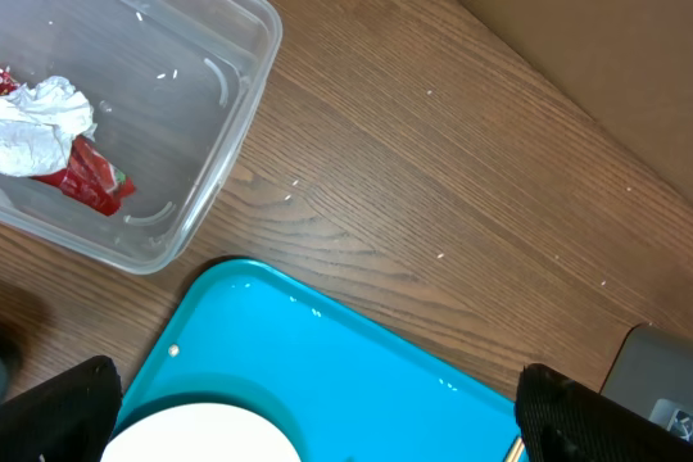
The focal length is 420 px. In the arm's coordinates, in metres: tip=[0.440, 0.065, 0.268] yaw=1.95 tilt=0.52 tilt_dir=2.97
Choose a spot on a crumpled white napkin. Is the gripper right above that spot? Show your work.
Crumpled white napkin: at (18, 122)
Spot straight below the gripper: (227, 266)
Error right in the picture ≈ -0.136 m
Error up in the picture ≈ 0.099 m
Picture right, in the arm's axes = (cos(yaw), sin(yaw)) = (cos(1.95), sin(1.95)) = (-0.370, 0.929)
Picture up, in the arm's axes = (-sin(yaw), cos(yaw)) = (-0.929, -0.370)
Move = error right · picture right + error up · picture up = -0.136 · (-0.370, 0.929) + 0.099 · (-0.929, -0.370) = (-0.042, -0.163) m
New position = tip + move = (0.440, 0.065) + (-0.042, -0.163) = (0.398, -0.098) m
Distance to move = √((-0.042)² + (-0.163)²) = 0.168 m
Lined up (within 0.02 m)? 0.168 ≥ 0.02, so no
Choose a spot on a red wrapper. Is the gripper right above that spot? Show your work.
Red wrapper: at (94, 180)
Spot straight below the gripper: (227, 266)
Error right in the picture ≈ -0.097 m
Error up in the picture ≈ 0.065 m
Picture right, in the arm's axes = (cos(yaw), sin(yaw)) = (cos(1.95), sin(1.95)) = (-0.370, 0.929)
Picture up, in the arm's axes = (-sin(yaw), cos(yaw)) = (-0.929, -0.370)
Move = error right · picture right + error up · picture up = -0.097 · (-0.370, 0.929) + 0.065 · (-0.929, -0.370) = (-0.024, -0.114) m
New position = tip + move = (0.440, 0.065) + (-0.024, -0.114) = (0.416, -0.049) m
Distance to move = √((-0.024)² + (-0.114)²) = 0.116 m
Lined up (within 0.02 m)? 0.116 ≥ 0.02, so no
